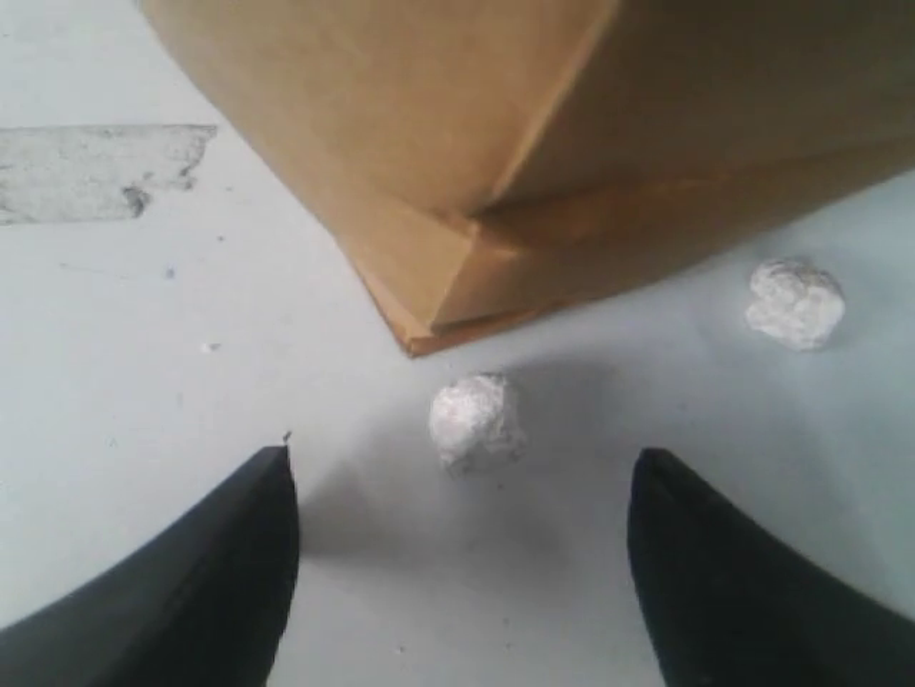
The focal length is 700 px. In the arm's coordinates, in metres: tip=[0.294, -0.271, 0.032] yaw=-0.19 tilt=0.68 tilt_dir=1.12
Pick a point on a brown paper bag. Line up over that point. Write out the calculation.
Brown paper bag: at (509, 161)
Spot straight below the gripper: (451, 502)
Error right in the picture ≈ -0.011 m (measured parallel to the ground, though from here the point appears right of the landing spot)
Error up in the picture ≈ 0.026 m
Picture right, in the arm's axes = (cos(yaw), sin(yaw)) = (cos(-0.19), sin(-0.19)) = (0.982, -0.189)
Picture up, in the arm's axes = (-sin(yaw), cos(yaw)) = (0.189, 0.982)
Move = error right · picture right + error up · picture up = -0.011 · (0.982, -0.189) + 0.026 · (0.189, 0.982) = (-0.006, 0.028) m
Goal = tip + move = (0.294, -0.271) + (-0.006, 0.028) = (0.288, -0.243) m
Distance to move = √((-0.006)² + 0.028²) = 0.029 m
Lined up before moving (within 0.02 m)? 0.029 ≥ 0.02, so no
